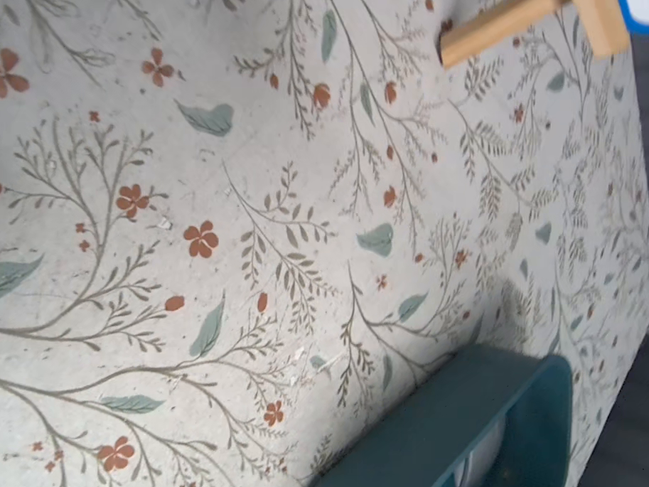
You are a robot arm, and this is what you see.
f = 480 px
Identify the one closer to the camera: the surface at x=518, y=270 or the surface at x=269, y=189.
surface at x=269, y=189
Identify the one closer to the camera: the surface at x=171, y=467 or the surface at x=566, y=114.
surface at x=171, y=467
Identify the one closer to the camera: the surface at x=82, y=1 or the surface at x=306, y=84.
surface at x=82, y=1
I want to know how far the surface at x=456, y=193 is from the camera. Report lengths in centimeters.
34.5
